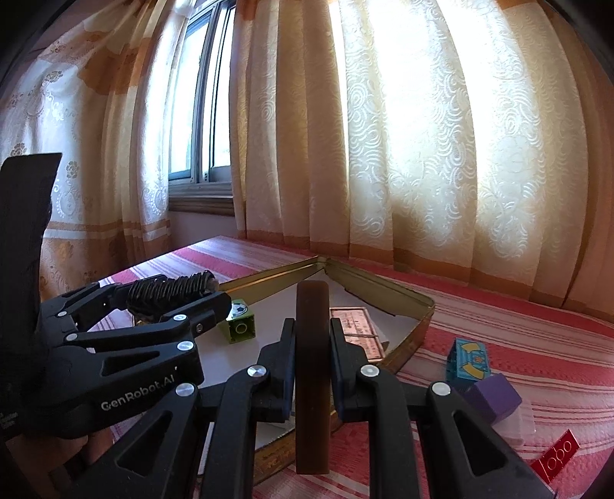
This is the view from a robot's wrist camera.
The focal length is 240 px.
(1) So how far away from us is the hairbrush at (169,290) in this picture?
Solution: 13.6 cm
(2) So how far away from us is the green toy block at (240,324) in this picture?
Solution: 23.6 cm
(3) So how far away from us is the brown wooden brush at (312,369) in this picture?
Solution: 9.4 cm
(4) So how far away from us is the blue patterned block at (470,361) in this picture?
Solution: 17.4 cm
(5) So how far away from us is the point at (362,367) in this picture?
Solution: 7.8 cm
(6) So how far away from us is the purple cube at (491,397) in this picture?
Solution: 11.5 cm
(7) I'm wondering how far the blue patterned block at (470,361) is from the hairbrush at (169,290).
Solution: 26.1 cm
(8) What's the distance to the point at (218,194) from the camera position?
Solution: 73.6 cm
